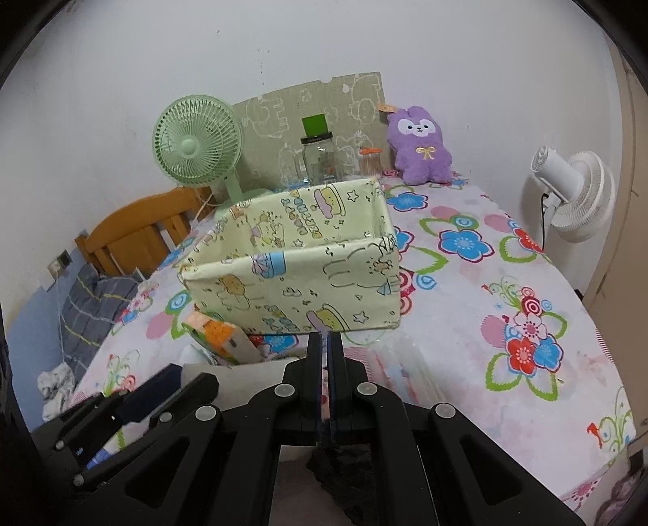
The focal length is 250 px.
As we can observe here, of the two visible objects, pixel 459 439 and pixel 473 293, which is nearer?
pixel 459 439

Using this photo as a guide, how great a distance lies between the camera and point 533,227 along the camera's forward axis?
0.646 m

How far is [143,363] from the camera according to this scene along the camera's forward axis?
9.97 inches

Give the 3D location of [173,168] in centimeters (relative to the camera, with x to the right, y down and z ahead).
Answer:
(-32.8, -24.0, 44.2)

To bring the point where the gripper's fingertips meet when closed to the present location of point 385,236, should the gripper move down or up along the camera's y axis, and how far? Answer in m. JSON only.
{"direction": "up", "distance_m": 0.065}

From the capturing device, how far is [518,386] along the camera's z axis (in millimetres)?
142

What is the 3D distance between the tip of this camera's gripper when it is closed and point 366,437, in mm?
66

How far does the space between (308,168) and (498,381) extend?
519mm

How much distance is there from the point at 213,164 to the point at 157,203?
42.8cm

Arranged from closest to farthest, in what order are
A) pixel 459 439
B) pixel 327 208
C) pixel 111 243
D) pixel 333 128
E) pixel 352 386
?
pixel 459 439
pixel 352 386
pixel 327 208
pixel 333 128
pixel 111 243

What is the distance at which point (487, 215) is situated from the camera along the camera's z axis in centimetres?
34.8

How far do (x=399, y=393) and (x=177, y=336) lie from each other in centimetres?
27.4

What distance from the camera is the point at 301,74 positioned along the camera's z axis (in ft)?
1.575

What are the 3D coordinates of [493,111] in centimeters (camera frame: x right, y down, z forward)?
(48.1, -46.6, 45.7)

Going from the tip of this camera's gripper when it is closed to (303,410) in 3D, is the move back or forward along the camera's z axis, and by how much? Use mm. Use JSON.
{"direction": "back", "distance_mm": 57}

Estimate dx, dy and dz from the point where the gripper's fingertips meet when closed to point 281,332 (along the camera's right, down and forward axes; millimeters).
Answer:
(-42, 19, 112)

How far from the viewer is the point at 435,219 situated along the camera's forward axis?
367 millimetres

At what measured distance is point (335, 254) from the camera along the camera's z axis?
0.576 ft

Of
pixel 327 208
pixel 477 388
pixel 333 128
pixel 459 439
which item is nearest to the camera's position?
pixel 459 439

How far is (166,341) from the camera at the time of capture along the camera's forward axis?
0.280 metres

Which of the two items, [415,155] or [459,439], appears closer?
[459,439]

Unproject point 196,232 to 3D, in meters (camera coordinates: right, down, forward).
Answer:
(-0.322, -0.114, 0.575)

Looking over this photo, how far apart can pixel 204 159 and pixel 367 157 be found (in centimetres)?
36.6

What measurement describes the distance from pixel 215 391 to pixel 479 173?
791 millimetres

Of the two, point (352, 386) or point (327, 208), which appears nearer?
point (352, 386)

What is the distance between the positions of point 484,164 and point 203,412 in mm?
808

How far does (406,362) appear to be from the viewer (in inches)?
7.67
